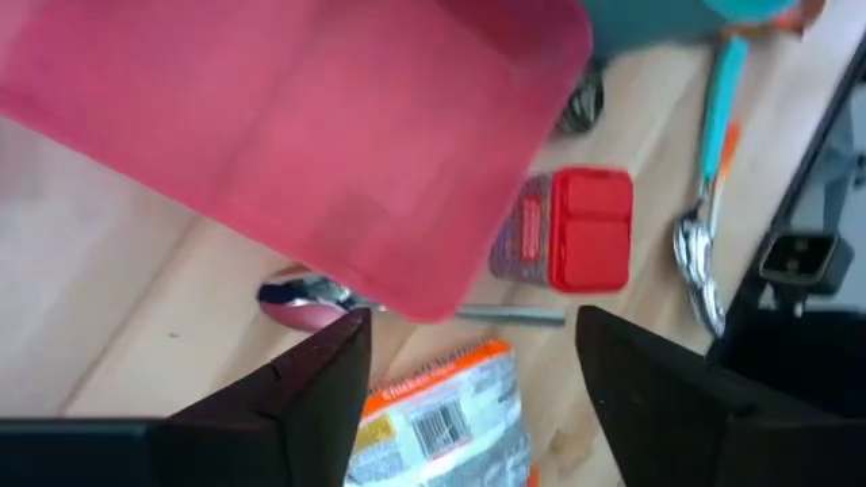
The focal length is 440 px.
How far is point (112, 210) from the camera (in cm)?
22.5
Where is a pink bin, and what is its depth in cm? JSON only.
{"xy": [338, 121], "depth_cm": 25.8}
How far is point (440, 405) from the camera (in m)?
0.249
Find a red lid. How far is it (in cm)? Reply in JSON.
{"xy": [593, 191], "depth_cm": 22.1}
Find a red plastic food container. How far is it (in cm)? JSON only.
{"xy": [563, 241], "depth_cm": 21.9}
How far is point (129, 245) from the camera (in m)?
0.228
